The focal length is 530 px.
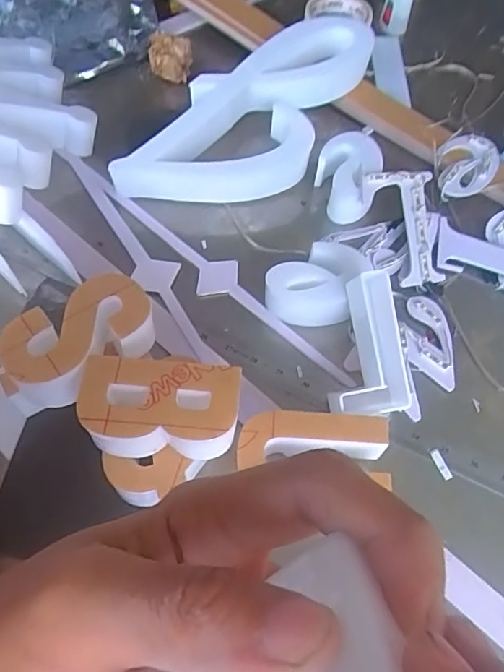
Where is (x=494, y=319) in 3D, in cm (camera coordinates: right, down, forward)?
(23.1, -1.6, 50.8)

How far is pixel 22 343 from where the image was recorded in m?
0.381

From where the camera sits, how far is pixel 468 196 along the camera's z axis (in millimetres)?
566

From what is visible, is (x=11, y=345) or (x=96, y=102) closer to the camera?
(x=11, y=345)

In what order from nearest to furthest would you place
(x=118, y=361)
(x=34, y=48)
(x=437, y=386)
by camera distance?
(x=118, y=361)
(x=437, y=386)
(x=34, y=48)

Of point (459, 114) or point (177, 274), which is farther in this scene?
point (459, 114)

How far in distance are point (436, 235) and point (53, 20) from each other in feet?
1.939

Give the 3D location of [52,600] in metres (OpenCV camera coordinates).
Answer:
(-0.040, 0.053, 0.107)

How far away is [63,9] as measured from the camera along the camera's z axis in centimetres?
73.5

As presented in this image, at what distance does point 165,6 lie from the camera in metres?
0.706

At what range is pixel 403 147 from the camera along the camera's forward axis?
0.587 metres

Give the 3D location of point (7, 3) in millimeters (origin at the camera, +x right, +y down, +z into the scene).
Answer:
(-335, -456, 729)

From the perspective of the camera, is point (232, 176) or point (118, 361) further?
point (232, 176)

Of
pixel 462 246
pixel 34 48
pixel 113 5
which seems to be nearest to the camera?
pixel 462 246

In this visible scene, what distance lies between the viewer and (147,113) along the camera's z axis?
0.664 metres

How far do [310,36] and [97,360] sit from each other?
0.460m

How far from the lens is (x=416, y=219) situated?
0.531 metres

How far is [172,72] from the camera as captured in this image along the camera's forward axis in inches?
25.69

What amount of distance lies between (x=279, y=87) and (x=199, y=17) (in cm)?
21.7

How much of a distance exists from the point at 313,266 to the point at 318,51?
0.972 feet

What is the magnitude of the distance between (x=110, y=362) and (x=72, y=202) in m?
0.342

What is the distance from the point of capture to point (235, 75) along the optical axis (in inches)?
22.86

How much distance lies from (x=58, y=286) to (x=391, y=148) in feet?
1.263
